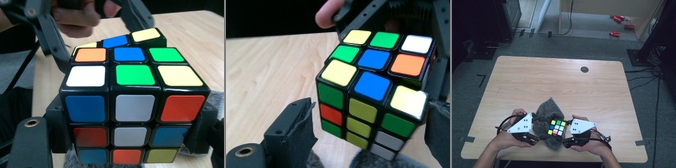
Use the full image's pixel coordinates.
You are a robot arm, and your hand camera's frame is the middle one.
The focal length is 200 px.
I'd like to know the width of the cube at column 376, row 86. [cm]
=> 6
